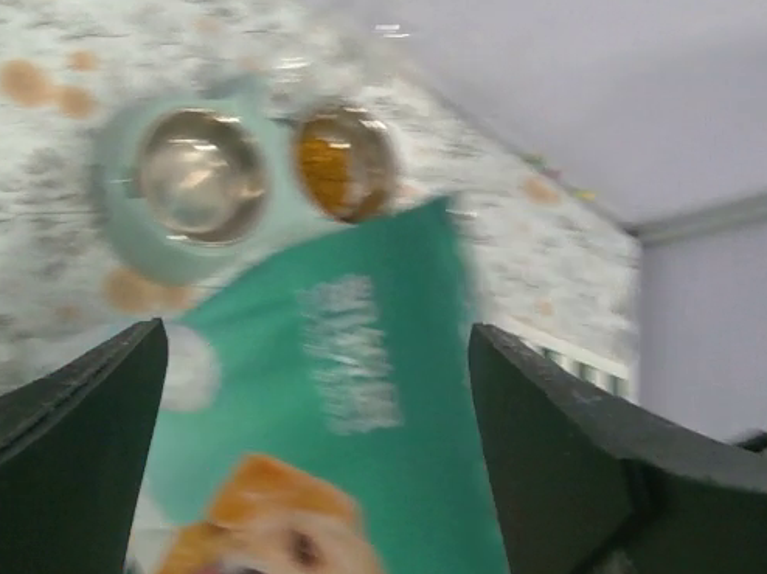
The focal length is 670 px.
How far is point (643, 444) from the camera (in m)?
0.082
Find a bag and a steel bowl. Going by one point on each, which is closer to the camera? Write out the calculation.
Bag: pixel (314, 517), depth ≈ 27.1 cm
Steel bowl: pixel (199, 180), depth ≈ 57.1 cm
Comparison: 27.1 < 57.1
Closer: bag
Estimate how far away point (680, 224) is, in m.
0.997
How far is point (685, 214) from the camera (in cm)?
99.2
